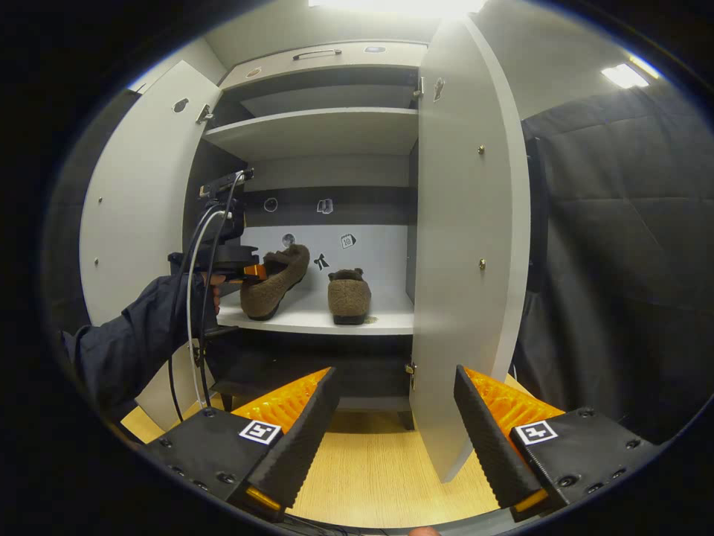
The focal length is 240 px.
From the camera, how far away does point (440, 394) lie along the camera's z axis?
9.56 inches

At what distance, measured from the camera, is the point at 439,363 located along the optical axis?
0.26m

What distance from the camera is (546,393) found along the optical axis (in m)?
0.67

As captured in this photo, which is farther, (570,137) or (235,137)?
(570,137)

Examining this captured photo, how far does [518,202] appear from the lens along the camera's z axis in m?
0.12

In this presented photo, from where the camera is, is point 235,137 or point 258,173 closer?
point 235,137

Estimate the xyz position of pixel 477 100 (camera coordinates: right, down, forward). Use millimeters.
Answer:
(95, -171, 140)

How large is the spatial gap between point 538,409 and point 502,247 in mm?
115

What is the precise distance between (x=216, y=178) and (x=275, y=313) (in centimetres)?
41.3

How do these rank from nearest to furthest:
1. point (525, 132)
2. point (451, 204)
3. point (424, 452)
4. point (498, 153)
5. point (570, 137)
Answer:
point (498, 153) < point (451, 204) < point (424, 452) < point (570, 137) < point (525, 132)

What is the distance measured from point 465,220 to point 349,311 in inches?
10.99

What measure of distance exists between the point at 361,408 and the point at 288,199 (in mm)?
623

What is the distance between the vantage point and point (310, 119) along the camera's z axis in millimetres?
395

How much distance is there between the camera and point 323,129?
0.44 metres

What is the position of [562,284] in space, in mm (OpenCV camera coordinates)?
(831, 74, 704)

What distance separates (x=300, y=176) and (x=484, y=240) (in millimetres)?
615

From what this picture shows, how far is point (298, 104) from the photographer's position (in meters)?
0.52

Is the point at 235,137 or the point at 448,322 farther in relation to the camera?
the point at 235,137

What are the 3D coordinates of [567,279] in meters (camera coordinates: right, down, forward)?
(0.833, 0.048, 0.680)

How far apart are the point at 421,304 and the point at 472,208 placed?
0.21 meters

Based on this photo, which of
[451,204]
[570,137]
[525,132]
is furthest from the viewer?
[525,132]

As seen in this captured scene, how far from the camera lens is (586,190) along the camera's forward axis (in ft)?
1.78

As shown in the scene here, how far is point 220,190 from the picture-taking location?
12.87 inches
